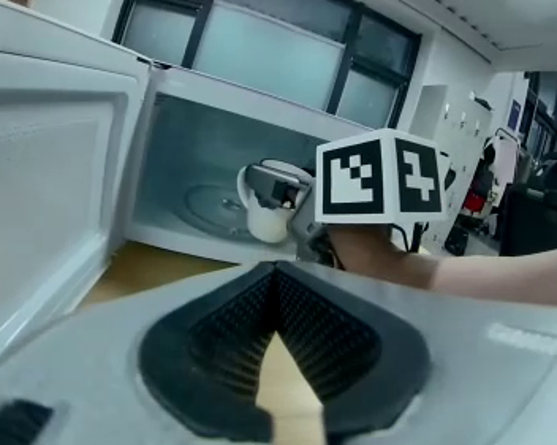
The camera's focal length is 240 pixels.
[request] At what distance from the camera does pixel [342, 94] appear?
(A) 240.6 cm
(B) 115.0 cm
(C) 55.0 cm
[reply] A
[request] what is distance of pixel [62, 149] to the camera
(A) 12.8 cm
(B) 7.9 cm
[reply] A
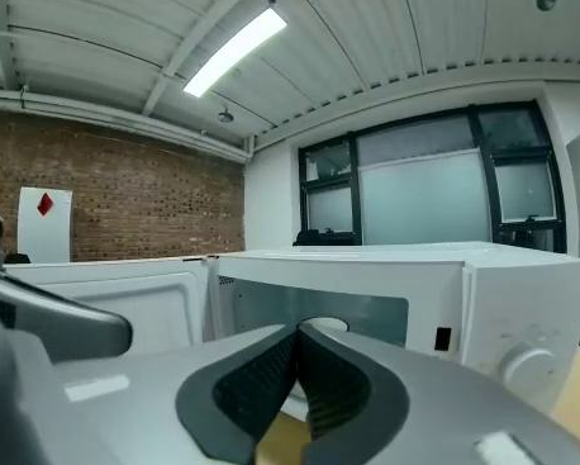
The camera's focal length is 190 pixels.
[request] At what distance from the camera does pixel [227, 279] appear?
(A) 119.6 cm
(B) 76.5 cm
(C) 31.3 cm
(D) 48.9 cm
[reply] C
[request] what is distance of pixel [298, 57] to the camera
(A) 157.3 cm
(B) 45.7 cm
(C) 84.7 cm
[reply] A
